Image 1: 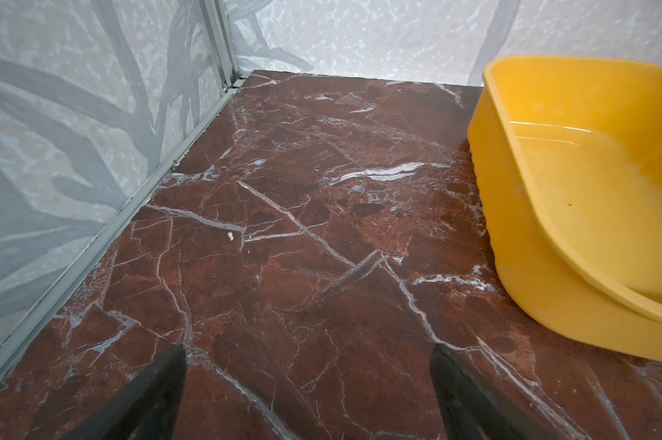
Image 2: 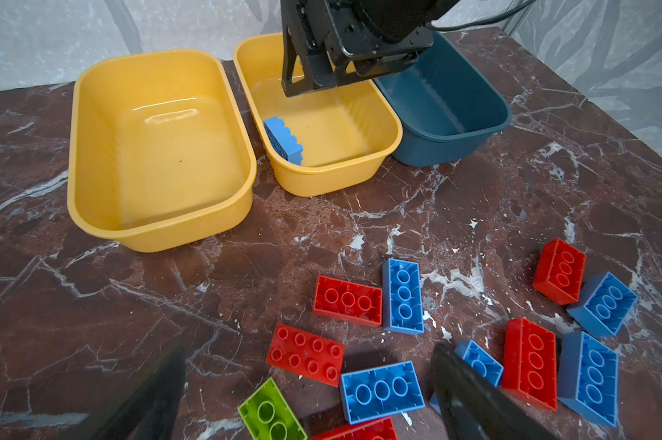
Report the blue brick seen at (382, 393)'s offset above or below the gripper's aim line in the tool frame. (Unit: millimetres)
130 mm down
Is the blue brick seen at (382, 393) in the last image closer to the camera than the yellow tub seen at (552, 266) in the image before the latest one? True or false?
false
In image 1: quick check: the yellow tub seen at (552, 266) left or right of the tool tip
right
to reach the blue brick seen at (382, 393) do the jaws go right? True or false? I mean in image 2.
true
